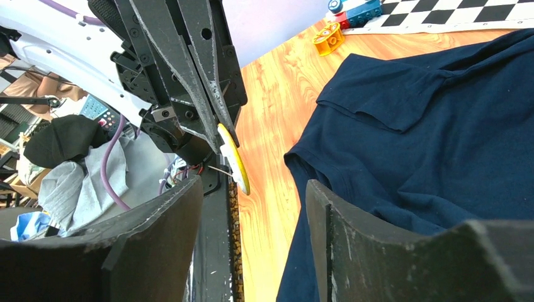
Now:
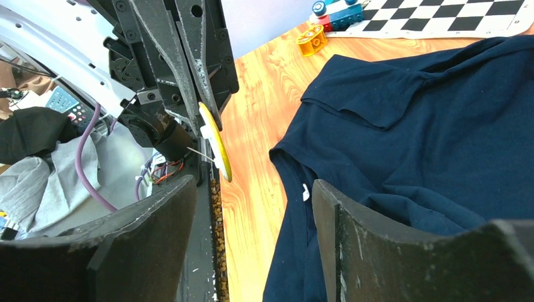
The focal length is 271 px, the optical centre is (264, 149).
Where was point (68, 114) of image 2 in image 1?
[99, 120]
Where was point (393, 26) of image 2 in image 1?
[414, 20]
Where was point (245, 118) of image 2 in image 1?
[262, 121]
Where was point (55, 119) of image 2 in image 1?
[87, 126]
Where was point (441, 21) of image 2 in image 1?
[466, 11]
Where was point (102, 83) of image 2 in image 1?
[121, 96]
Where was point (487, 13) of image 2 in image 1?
[519, 1]
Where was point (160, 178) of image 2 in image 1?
[181, 181]
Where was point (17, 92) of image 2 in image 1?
[55, 101]
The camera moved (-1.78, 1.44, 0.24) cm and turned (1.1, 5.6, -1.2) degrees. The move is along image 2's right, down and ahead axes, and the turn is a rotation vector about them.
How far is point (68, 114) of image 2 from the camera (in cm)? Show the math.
Same point in image 1: (99, 120)
Lens distortion: small
Without the rotation = (99, 120) rotated by (-1.1, -5.6, 1.2) degrees = (61, 119)
Disparity in x = 61 - 68 = -7 px, too small to triangulate
Estimated depth ~ 78.5 cm
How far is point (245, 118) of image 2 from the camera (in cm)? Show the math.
Same point in image 1: (262, 121)
Lens distortion: small
Without the rotation = (262, 121) rotated by (-1.1, -5.6, 1.2) degrees = (236, 126)
Disparity in x = 236 - 245 = -9 px, too small to triangulate
Estimated depth ~ 51.7 cm
